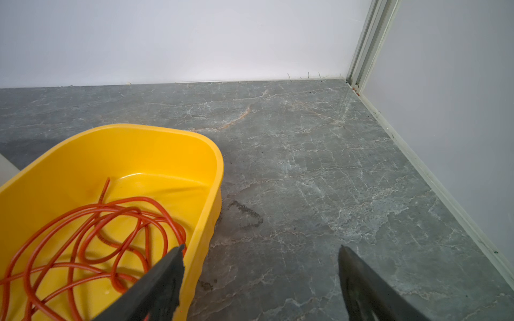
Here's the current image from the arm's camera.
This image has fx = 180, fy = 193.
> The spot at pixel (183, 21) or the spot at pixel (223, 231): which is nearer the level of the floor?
spot at pixel (223, 231)
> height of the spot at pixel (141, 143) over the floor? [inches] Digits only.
1.9
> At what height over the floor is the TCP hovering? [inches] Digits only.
3.2
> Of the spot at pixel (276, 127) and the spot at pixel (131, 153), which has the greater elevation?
spot at pixel (131, 153)
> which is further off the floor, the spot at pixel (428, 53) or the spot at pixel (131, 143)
spot at pixel (428, 53)
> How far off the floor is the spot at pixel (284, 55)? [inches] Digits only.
1.3
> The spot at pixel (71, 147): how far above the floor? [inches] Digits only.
2.4
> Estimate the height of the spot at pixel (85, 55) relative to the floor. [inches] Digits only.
1.6
